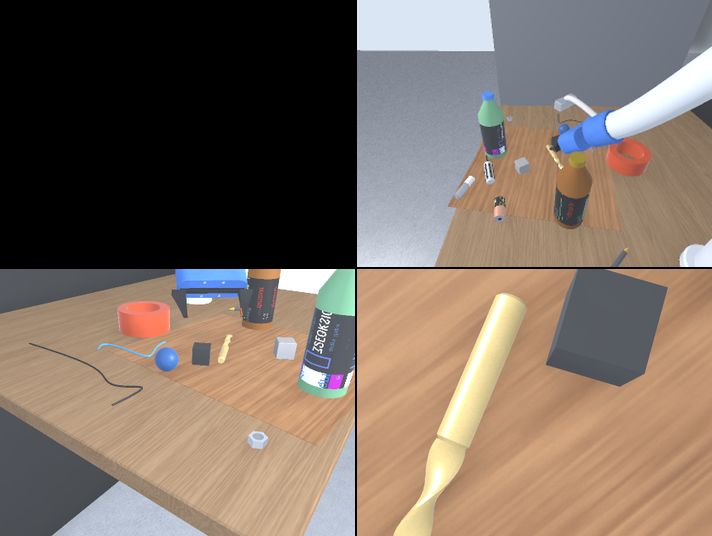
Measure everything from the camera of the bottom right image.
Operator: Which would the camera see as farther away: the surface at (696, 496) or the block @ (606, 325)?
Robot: The more distant is the surface at (696, 496).
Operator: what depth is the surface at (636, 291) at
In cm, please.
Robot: I'd estimate 15.3cm.
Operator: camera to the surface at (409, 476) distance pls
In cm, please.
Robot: The surface at (409, 476) sits about 17.0cm away.
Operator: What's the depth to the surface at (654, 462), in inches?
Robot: About 7.0in.
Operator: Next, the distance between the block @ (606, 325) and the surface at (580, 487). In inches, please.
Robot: Around 2.4in, point to point.
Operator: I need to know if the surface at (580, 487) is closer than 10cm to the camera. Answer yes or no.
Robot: No.
